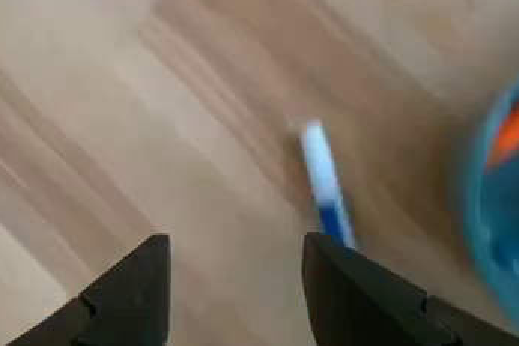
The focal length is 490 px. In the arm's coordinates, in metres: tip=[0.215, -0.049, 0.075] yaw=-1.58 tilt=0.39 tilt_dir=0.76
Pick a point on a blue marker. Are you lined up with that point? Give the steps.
Blue marker: pixel (324, 202)
Spot straight below the gripper: (284, 197)
Offset right in the image ≈ 0.015 m
Offset up in the image ≈ -0.001 m
Image right, in the arm's axes = (cos(yaw), sin(yaw)) = (cos(-1.58), sin(-1.58)) = (-0.009, -1.000)
Image up, in the arm's axes = (-sin(yaw), cos(yaw)) = (1.000, -0.009)
Move = offset right · image right + offset up · image up = 0.015 · (-0.009, -1.000) + (-0.001) · (1.000, -0.009) = (-0.001, -0.015) m
Target = tip + move = (0.215, -0.049) + (-0.001, -0.015) = (0.214, -0.064) m
Distance to move = √((-0.001)² + (-0.015)²) = 0.015 m
Lined up (within 0.02 m)? 0.015 < 0.02, so yes
